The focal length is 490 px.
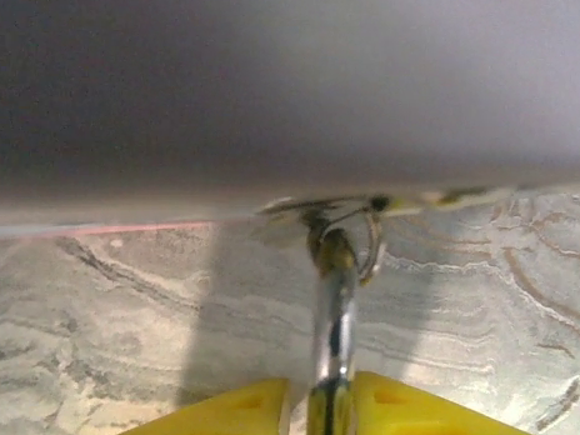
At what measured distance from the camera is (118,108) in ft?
0.281

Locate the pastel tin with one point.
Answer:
(275, 66)

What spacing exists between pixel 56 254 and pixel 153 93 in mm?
33

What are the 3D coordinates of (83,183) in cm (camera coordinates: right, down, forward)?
(-3.5, -0.6, 8.3)

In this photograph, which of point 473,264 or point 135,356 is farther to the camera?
point 473,264

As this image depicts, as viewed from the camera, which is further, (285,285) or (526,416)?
(526,416)

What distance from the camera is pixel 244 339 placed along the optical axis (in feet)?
0.310

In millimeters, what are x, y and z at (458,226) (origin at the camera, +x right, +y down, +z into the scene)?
(44, 2, 128)

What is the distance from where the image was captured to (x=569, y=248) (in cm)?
15.3

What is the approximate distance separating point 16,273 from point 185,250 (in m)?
0.027

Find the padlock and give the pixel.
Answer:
[333, 305]

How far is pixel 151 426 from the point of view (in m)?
0.071

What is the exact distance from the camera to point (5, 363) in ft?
0.243

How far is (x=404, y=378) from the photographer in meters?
0.114

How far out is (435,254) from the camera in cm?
12.3

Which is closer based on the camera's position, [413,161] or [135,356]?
[135,356]

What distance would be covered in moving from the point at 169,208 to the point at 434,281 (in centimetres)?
6.8

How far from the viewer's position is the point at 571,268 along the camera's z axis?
152 millimetres
